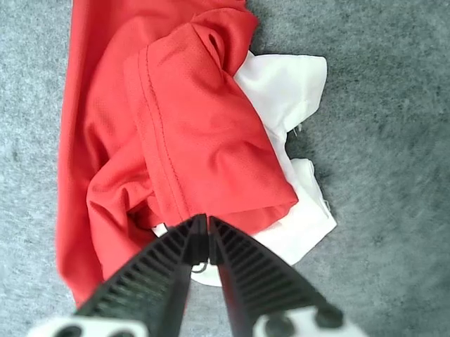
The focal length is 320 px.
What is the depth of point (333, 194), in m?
0.246
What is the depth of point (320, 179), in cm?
24.6
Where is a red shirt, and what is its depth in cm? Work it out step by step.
Location: (190, 140)
Opposite edges: (60, 152), (273, 152)
Size in the image = 273 − 60 = 213 px
Actual size ≈ 13.2 cm
Distance = focal length × actual size ÷ size in the image = 320 × 13.2 ÷ 213 = 19.8 cm
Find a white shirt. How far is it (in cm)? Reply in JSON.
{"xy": [281, 84], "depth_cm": 21.2}
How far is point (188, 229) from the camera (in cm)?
12.2
